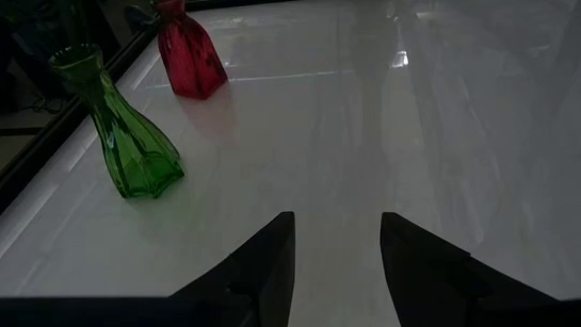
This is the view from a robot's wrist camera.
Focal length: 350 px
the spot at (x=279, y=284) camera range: 7.6 centimetres
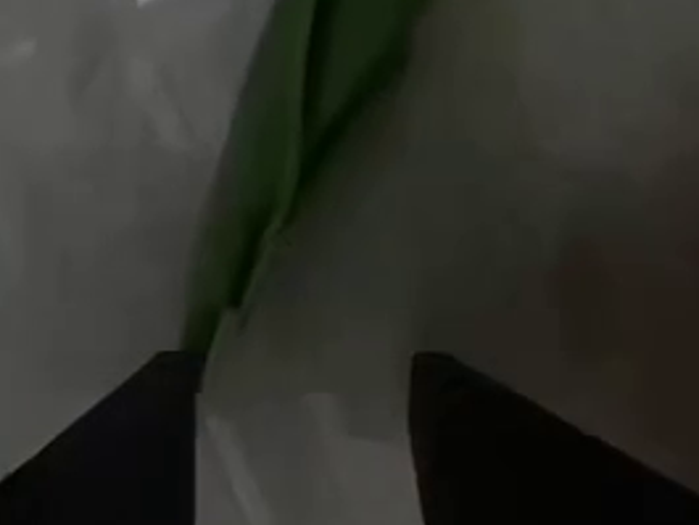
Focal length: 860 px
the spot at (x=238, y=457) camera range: 11.6 centimetres
